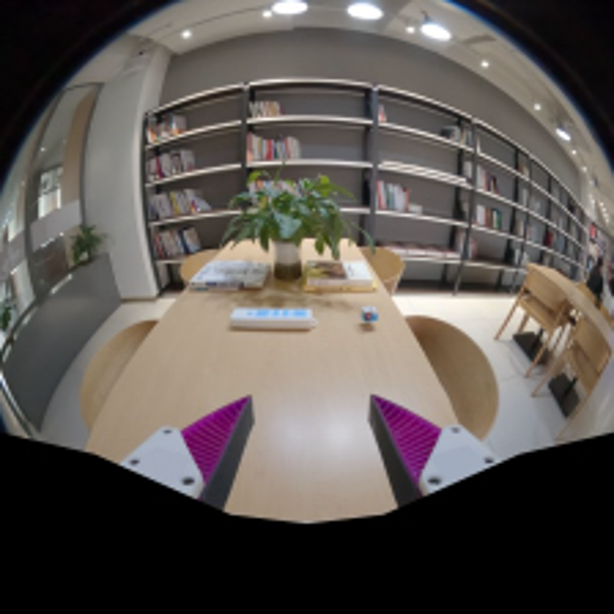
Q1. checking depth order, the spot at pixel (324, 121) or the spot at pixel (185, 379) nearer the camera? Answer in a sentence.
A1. The spot at pixel (185, 379) sits closer.

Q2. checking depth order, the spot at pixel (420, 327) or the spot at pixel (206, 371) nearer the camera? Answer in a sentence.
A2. The spot at pixel (206, 371) sits closer.

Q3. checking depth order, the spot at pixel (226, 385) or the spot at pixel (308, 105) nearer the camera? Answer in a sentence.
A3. The spot at pixel (226, 385) sits closer.

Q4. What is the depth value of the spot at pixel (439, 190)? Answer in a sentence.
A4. The spot at pixel (439, 190) sits about 201.4cm away.

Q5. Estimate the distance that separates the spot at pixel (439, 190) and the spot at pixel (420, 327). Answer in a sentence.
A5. I'd say 213.6cm.

